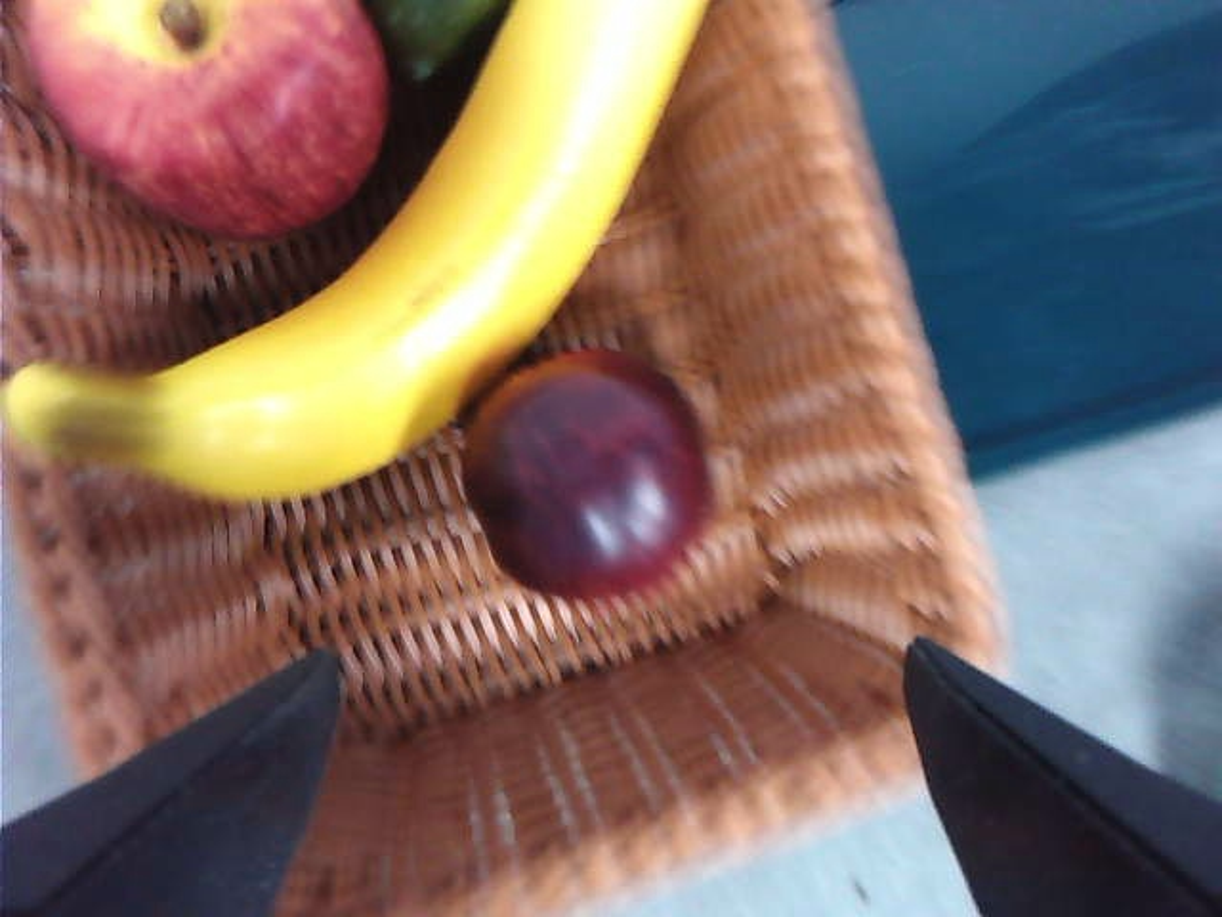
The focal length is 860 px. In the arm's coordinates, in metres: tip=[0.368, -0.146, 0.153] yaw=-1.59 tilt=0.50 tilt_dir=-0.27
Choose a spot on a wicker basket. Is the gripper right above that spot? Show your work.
Wicker basket: at (545, 753)
Going straight down, the gripper lands at: (571, 617)
Gap right in the image ≈ -0.008 m
Gap up in the image ≈ -0.032 m
Image right, in the arm's axes = (cos(yaw), sin(yaw)) = (cos(-1.59), sin(-1.59)) = (-0.019, -1.000)
Image up, in the arm's axes = (-sin(yaw), cos(yaw)) = (1.000, -0.019)
Move = gap right · image right + gap up · image up = -0.008 · (-0.019, -1.000) + (-0.032) · (1.000, -0.019) = (-0.032, 0.009) m
Target = tip + move = (0.368, -0.146) + (-0.032, 0.009) = (0.336, -0.137) m
Distance to move = √((-0.032)² + 0.009²) = 0.033 m
Lined up (within 0.02 m)? 0.033 ≥ 0.02, so no
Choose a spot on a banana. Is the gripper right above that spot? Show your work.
Banana: at (316, 396)
Going straight down, the gripper lands at: (571, 617)
Gap right in the image ≈ -0.059 m
Gap up in the image ≈ 0.051 m
Image right, in the arm's axes = (cos(yaw), sin(yaw)) = (cos(-1.59), sin(-1.59)) = (-0.019, -1.000)
Image up, in the arm's axes = (-sin(yaw), cos(yaw)) = (1.000, -0.019)
Move = gap right · image right + gap up · image up = -0.059 · (-0.019, -1.000) + 0.051 · (1.000, -0.019) = (0.052, 0.058) m
Target = tip + move = (0.368, -0.146) + (0.052, 0.058) = (0.420, -0.088) m
Distance to move = √(0.052² + 0.058²) = 0.078 m
Lined up (within 0.02 m)? 0.078 ≥ 0.02, so no
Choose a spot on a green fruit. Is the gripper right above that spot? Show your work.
Green fruit: at (426, 33)
Going straight down, the gripper lands at: (571, 617)
Gap right in the image ≈ -0.039 m
Gap up in the image ≈ 0.141 m
Image right, in the arm's axes = (cos(yaw), sin(yaw)) = (cos(-1.59), sin(-1.59)) = (-0.019, -1.000)
Image up, in the arm's axes = (-sin(yaw), cos(yaw)) = (1.000, -0.019)
Move = gap right · image right + gap up · image up = -0.039 · (-0.019, -1.000) + 0.141 · (1.000, -0.019) = (0.142, 0.036) m
Target = tip + move = (0.368, -0.146) + (0.142, 0.036) = (0.510, -0.110) m
Distance to move = √(0.142² + 0.036²) = 0.146 m
Lined up (within 0.02 m)? 0.146 ≥ 0.02, so no
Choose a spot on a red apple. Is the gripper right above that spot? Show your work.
Red apple: at (235, 113)
Going straight down, the gripper lands at: (571, 617)
Gap right in the image ≈ -0.073 m
Gap up in the image ≈ 0.106 m
Image right, in the arm's axes = (cos(yaw), sin(yaw)) = (cos(-1.59), sin(-1.59)) = (-0.019, -1.000)
Image up, in the arm's axes = (-sin(yaw), cos(yaw)) = (1.000, -0.019)
Move = gap right · image right + gap up · image up = -0.073 · (-0.019, -1.000) + 0.106 · (1.000, -0.019) = (0.107, 0.071) m
Target = tip + move = (0.368, -0.146) + (0.107, 0.071) = (0.475, -0.075) m
Distance to move = √(0.107² + 0.071²) = 0.128 m
Lined up (within 0.02 m)? 0.128 ≥ 0.02, so no
